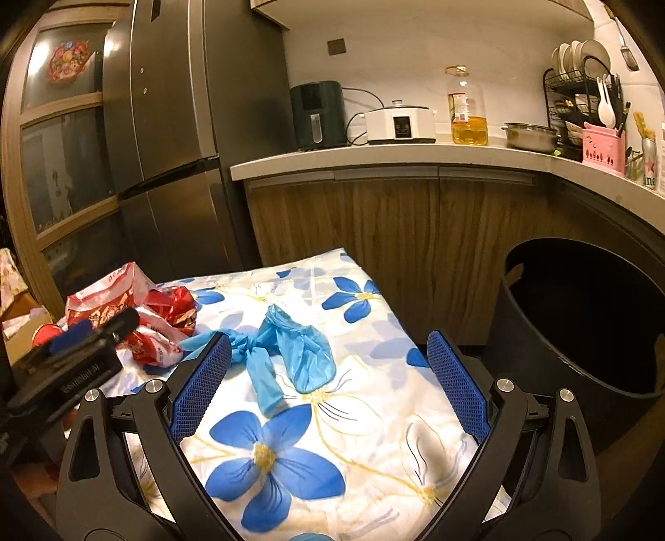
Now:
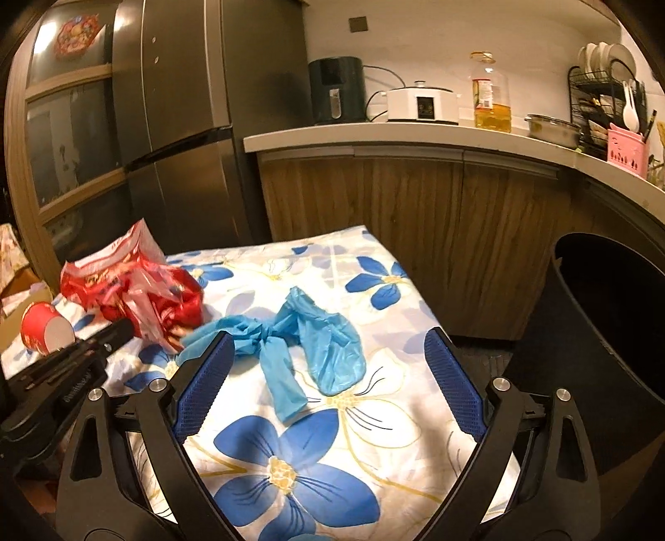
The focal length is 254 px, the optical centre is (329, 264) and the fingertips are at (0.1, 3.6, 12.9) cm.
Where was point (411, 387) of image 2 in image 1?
[374, 386]
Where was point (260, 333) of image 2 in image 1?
[246, 344]
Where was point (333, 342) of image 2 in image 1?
[307, 350]
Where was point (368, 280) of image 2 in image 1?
[342, 297]
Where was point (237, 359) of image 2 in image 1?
[230, 362]
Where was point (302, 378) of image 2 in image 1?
[281, 380]
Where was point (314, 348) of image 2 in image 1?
[290, 355]
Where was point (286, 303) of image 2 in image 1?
[266, 318]
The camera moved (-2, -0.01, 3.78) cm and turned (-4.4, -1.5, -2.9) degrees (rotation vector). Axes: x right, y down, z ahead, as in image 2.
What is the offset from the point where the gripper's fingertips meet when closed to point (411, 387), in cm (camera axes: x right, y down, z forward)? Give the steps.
Match in image 1: (374, 386)
Lens distortion: too large to triangulate
Depth by eye: about 15.7 cm
Right of the camera: about 5.8 cm
Down from the camera: about 8.7 cm
From the fingertips = (right, down, depth) - fingertips = (5.8, 8.7, 15.7) - (0.1, 3.6, 12.9) = (5.7, 5.1, 2.8) cm
Between the fingers? no
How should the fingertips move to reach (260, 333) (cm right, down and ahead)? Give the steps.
Match in image 1: (246, 344)
Lens distortion: too large to triangulate
Depth by eye: about 17.7 cm
Right of the camera: about -5.0 cm
Down from the camera: about 5.1 cm
From the fingertips = (right, down, depth) - fingertips = (-5.0, 5.1, 17.7) - (0.1, 3.6, 12.9) = (-5.1, 1.5, 4.8) cm
Between the fingers? no
